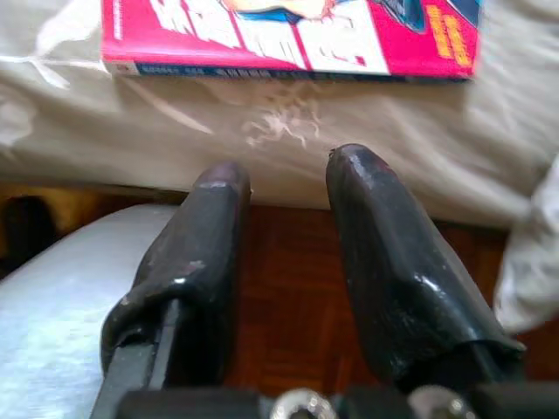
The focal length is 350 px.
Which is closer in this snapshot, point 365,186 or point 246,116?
point 365,186

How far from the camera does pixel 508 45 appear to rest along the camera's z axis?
199 mm

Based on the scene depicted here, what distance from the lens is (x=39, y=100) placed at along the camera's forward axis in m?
0.202

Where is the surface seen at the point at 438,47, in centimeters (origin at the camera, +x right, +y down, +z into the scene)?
(9.2, -9.0, 19.5)

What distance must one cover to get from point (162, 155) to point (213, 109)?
0.143 feet

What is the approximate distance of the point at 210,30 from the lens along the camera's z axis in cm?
18.8

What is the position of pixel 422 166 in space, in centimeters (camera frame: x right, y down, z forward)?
(9.1, -2.5, 21.6)

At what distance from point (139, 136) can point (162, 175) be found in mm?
28

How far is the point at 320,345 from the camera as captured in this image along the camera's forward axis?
83.8cm

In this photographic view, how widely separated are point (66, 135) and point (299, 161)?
0.142 meters

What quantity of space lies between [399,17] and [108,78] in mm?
167

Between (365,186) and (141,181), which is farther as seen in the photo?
(141,181)

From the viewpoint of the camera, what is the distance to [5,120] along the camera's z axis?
209mm

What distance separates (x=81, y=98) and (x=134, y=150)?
0.132ft

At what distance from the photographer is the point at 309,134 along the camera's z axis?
207mm

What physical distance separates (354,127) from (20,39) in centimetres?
19.6

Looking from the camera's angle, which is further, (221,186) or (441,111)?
(441,111)

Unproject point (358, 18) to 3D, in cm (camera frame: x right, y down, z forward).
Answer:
(4.5, -10.4, 19.1)

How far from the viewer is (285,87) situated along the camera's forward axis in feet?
0.657

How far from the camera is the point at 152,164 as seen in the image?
0.217 metres

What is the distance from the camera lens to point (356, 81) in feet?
0.653
